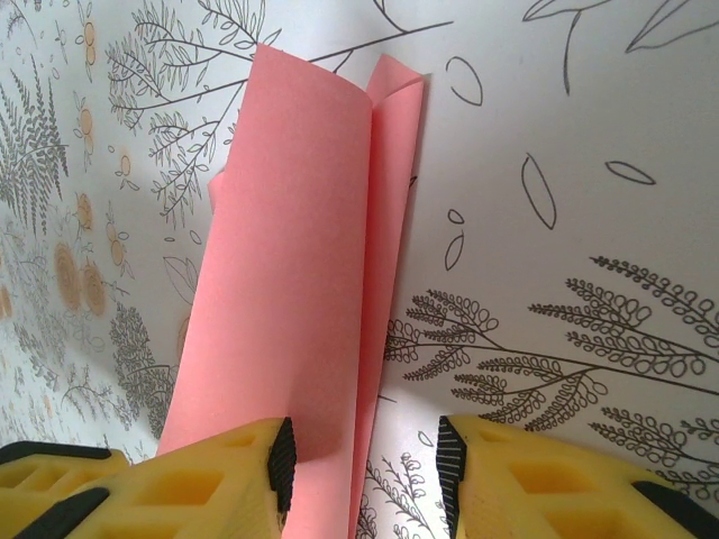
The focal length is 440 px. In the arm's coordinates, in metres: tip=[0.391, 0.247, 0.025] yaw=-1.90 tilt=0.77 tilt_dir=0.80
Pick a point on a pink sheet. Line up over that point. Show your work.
Pink sheet: pixel (300, 263)
Where the gripper would land: (401, 416)
Gap right in the image ≈ -0.008 m
Gap up in the image ≈ 0.037 m
Image right, in the arm's axes = (cos(yaw), sin(yaw)) = (cos(-1.90), sin(-1.90)) = (-0.323, -0.946)
Image up, in the arm's axes = (-sin(yaw), cos(yaw)) = (0.946, -0.323)
Move = gap right * image right + gap up * image up = -0.008 * (-0.323, -0.946) + 0.037 * (0.946, -0.323) = (0.038, -0.004) m
New position = tip + move = (0.391, 0.247) + (0.038, -0.004) = (0.429, 0.243) m
Distance to move = sqrt(0.038^2 + (-0.004)^2) = 0.038 m
Lined up to begin with (within 0.02 m)? 0.038 >= 0.02, so no
